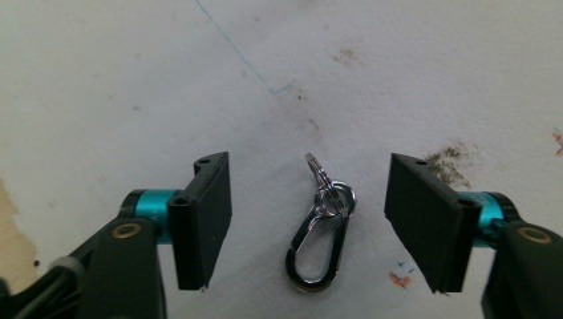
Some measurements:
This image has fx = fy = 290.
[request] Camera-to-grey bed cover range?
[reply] Can't see any grey bed cover.
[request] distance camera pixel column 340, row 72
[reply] 14.9 centimeters.
